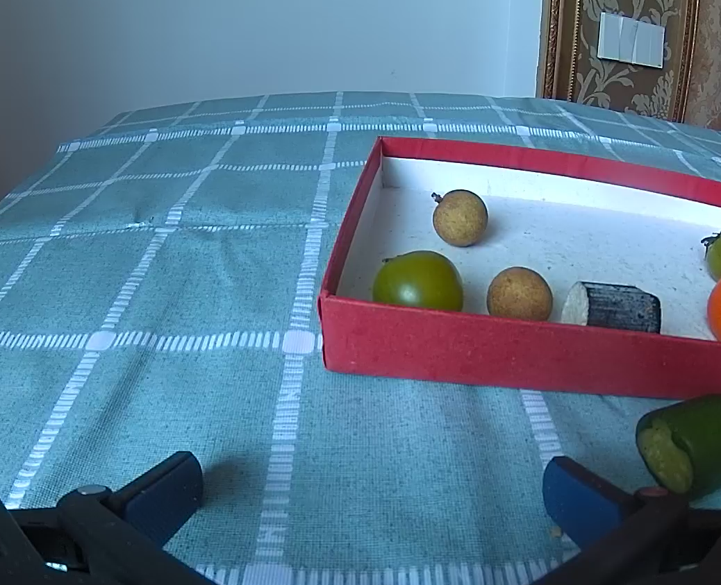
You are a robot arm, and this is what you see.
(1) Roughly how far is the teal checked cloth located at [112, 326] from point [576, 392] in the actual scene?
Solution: Around 20.0 cm.
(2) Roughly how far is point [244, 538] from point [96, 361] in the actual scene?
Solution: Around 10.9 cm.
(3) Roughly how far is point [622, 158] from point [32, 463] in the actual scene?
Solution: Around 50.3 cm.
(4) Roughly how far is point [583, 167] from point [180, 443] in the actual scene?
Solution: Around 28.9 cm.
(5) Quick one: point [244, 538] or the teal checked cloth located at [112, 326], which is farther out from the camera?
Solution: The teal checked cloth located at [112, 326].
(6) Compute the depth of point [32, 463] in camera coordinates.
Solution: Around 14.9 cm.
